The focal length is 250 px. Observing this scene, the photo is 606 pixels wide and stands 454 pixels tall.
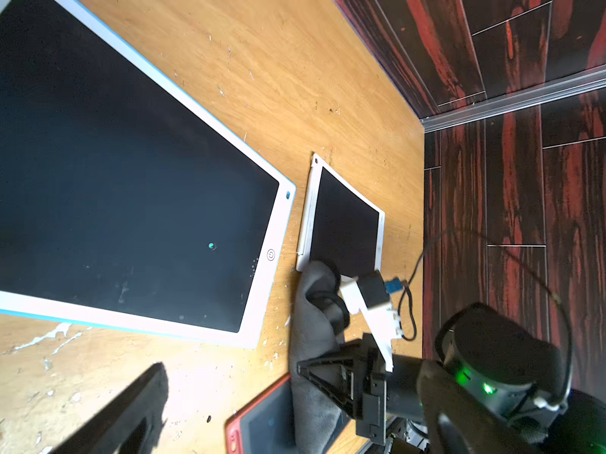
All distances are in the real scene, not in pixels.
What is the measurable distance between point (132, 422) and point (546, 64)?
0.91 metres

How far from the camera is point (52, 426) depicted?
0.502 ft

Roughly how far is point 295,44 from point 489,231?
0.67 m

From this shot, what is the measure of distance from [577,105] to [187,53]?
0.88 meters

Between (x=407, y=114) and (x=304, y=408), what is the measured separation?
27.75 inches

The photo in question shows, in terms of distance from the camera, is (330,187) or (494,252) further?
(494,252)

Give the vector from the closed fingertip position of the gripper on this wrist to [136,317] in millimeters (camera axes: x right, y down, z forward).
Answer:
(-125, 15, 96)

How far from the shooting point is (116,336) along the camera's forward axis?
18.1cm

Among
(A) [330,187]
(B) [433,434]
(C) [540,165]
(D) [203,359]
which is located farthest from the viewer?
(C) [540,165]

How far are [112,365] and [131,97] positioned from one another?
193 millimetres

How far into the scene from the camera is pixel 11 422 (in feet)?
0.46

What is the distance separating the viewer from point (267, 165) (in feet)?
1.00

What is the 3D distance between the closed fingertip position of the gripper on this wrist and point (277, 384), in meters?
0.25

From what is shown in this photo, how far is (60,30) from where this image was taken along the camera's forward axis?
6.37 inches

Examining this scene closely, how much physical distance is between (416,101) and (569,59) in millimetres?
304

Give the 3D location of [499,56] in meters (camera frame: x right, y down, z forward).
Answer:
(0.430, -0.353, 0.592)

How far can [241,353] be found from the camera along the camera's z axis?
26.8cm

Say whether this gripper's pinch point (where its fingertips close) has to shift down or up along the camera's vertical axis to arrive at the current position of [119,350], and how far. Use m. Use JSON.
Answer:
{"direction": "down", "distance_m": 0.036}

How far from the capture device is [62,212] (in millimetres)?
159

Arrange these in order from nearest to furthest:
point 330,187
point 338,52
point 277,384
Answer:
point 277,384
point 330,187
point 338,52

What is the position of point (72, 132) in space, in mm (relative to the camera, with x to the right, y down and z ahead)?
(-157, -60, 164)

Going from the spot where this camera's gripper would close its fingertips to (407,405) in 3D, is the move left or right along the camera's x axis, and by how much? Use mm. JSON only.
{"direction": "right", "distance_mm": 40}

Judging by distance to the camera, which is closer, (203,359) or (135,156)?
(135,156)

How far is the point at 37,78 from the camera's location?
0.499 feet

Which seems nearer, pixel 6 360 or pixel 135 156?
pixel 6 360

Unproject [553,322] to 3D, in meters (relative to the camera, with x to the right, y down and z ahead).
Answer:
(0.574, 0.207, 0.621)

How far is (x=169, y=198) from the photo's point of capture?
0.700 ft
